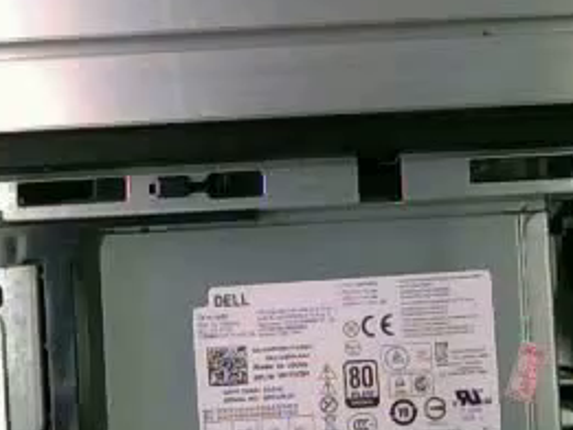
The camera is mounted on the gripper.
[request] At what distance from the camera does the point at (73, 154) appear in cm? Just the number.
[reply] 21.6
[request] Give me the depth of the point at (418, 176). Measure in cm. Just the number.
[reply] 21.6
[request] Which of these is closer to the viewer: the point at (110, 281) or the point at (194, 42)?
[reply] point at (110, 281)
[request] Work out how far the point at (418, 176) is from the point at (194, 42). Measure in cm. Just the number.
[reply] 20.1
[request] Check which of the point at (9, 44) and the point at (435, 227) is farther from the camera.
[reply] point at (9, 44)
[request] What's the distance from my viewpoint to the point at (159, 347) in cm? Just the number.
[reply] 22.3
